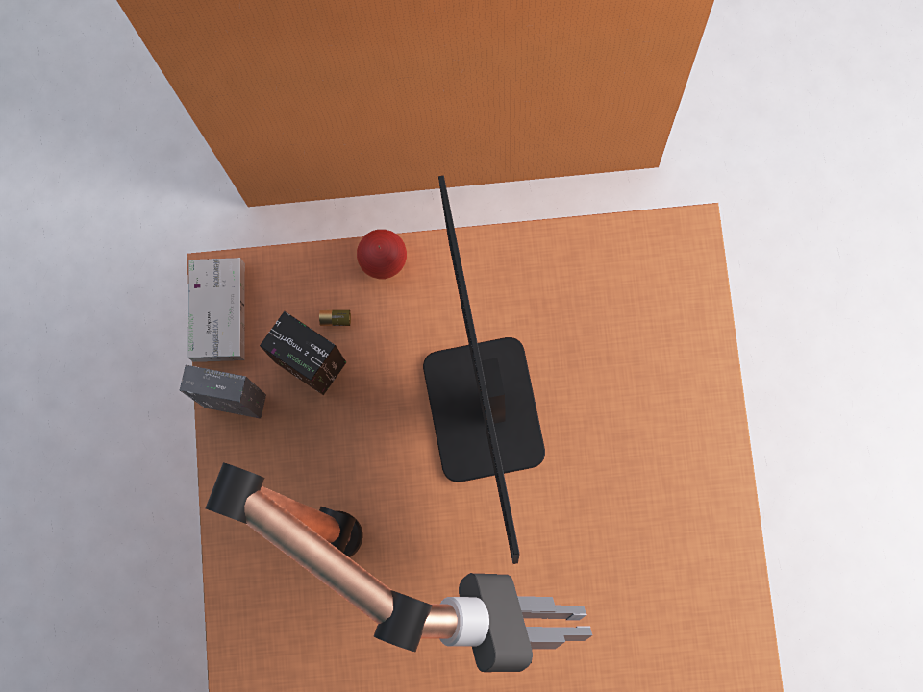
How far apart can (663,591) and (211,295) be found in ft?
2.885

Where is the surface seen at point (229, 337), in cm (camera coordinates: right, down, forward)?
(-38.1, -1.3, 220.2)

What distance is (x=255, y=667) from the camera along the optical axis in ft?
7.002

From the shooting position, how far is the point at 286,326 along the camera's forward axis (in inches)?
82.36

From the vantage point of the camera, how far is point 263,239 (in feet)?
9.824

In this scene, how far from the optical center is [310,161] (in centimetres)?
275.9

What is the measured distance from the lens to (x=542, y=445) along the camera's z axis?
217.9 cm

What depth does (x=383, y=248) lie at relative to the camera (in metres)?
2.184

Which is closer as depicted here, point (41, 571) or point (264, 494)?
point (264, 494)

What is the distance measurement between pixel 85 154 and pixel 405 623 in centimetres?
174.1

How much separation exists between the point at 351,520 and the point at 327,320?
35.4 centimetres

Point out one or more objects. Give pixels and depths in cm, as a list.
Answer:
- box (303, 353): 208.3 cm

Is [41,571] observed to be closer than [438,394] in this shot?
No

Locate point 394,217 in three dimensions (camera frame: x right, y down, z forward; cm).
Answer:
(-14.9, -28.6, 299.4)

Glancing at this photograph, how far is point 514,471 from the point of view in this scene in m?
2.178

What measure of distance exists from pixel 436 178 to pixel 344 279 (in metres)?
0.736

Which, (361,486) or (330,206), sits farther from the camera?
(330,206)

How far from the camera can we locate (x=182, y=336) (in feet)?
9.701
